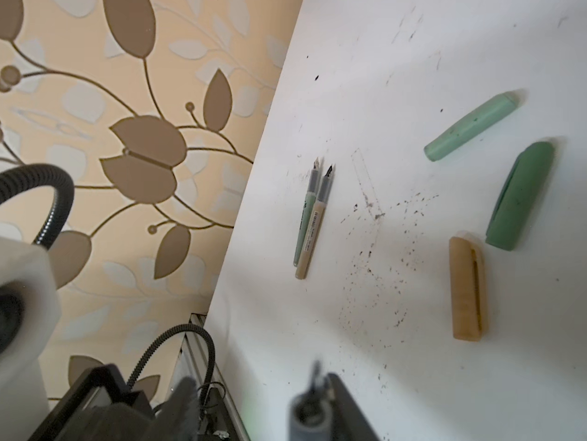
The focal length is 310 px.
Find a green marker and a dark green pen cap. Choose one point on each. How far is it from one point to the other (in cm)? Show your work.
Green marker: pixel (314, 172), depth ≈ 36.0 cm
Dark green pen cap: pixel (527, 176), depth ≈ 17.4 cm
Gap in the image plane ≈ 8.8 cm
Depth gap = 36.0 − 17.4 = 18.6 cm
Straight-line distance = √(gap in the image plane² + depth gap²) = √(8.8² + 18.6²) = 20.6 cm
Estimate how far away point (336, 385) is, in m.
0.09
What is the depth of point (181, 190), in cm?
60.7
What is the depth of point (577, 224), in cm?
15.3
